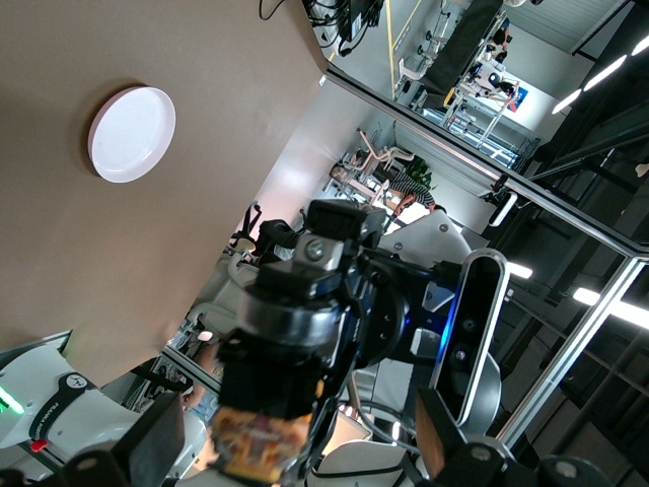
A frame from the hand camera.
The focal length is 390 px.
How far off are the gripper fingertips from the switch at x=259, y=441 (millimeters)? No need to be exact.
68 millimeters.

